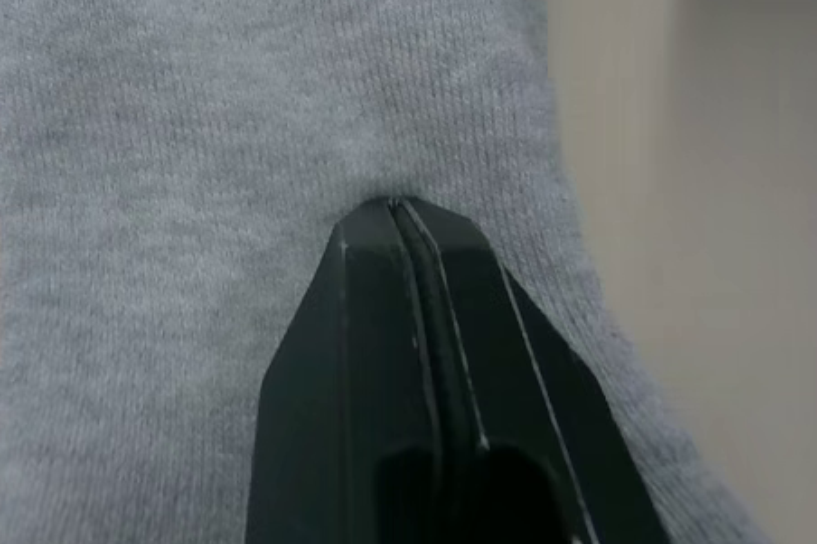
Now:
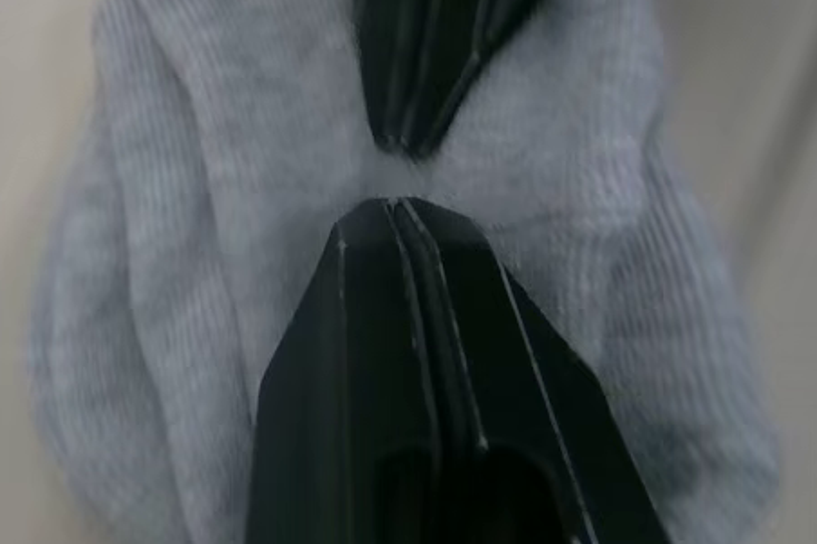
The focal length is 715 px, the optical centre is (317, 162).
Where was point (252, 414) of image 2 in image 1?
moved
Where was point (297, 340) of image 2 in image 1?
on the gripper
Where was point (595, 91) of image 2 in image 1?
hidden
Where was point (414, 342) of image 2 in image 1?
on the gripper
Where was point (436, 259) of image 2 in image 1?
on the gripper
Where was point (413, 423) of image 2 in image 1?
on the gripper
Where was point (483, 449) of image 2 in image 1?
on the gripper
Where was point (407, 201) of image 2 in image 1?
on the gripper
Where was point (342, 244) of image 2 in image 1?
on the gripper
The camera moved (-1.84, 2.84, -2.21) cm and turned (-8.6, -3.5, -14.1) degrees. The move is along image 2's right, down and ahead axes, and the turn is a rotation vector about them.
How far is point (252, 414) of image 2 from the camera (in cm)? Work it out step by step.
Match in image 1: it moved, so can't triangulate
Depth by eye: about 7.7 cm
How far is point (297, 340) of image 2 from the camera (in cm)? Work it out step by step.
Match in image 1: it moves with the camera, so can't triangulate
Depth by eye: about 7.2 cm
